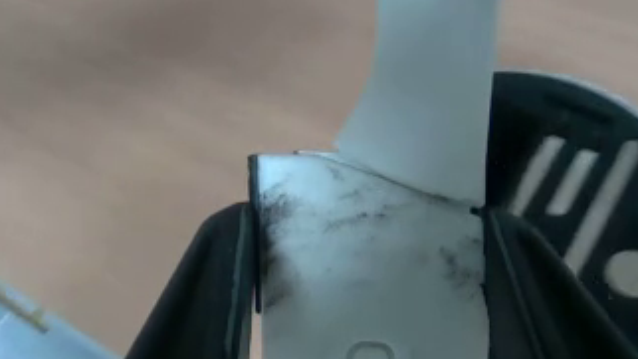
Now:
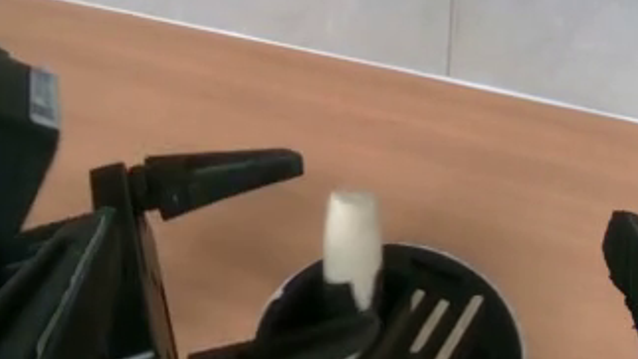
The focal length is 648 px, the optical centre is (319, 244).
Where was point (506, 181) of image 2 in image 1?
[626, 27]
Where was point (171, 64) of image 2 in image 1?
out of view
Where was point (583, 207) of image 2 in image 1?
out of view
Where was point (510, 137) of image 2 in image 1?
out of view
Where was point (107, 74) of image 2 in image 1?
out of view
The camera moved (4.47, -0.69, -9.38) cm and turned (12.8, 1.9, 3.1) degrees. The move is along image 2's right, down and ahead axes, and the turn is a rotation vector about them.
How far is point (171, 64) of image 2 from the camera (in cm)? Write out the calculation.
Match in image 1: out of view, so can't triangulate
Depth ≈ 92.4 cm
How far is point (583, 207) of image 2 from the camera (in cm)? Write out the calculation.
Match in image 1: out of view, so can't triangulate
Depth ≈ 68.3 cm
